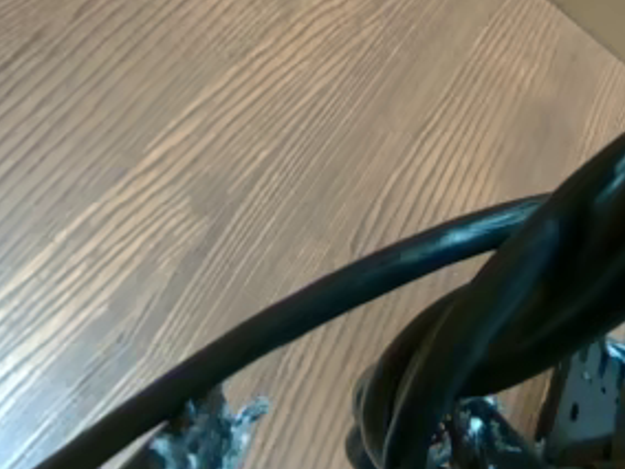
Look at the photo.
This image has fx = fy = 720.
Prompt: Need the closer of the spot at (289,137) and the spot at (214,274) to the camera.
Response: the spot at (214,274)

Prompt: Need the closer of the spot at (502,120) and the spot at (249,82) to the camera.
Response: the spot at (249,82)

Prompt: Need the closer of the spot at (483,467) and the spot at (553,465) to the camera.
Response: the spot at (483,467)

Prompt: From the camera's point of view, is the spot at (465,177) more than 40 centimetres away?
Response: yes

Prompt: what's the real distance the spot at (465,177) to the spot at (483,467)
Roughly is fine.
Response: 59 centimetres

